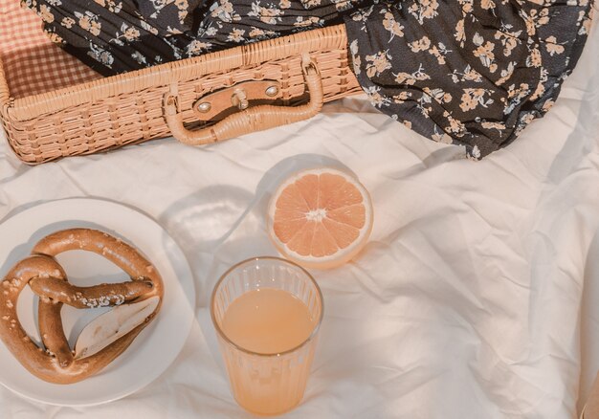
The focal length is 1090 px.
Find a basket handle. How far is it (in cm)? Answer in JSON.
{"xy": [249, 114], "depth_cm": 98.7}
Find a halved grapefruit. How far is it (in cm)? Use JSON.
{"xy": [321, 217], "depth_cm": 93.0}
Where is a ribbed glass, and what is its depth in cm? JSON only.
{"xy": [256, 367], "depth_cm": 82.2}
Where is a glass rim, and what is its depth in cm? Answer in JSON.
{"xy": [261, 353], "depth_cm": 81.3}
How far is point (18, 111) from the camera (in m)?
0.933
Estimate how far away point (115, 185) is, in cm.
98.0
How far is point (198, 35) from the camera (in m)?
1.003
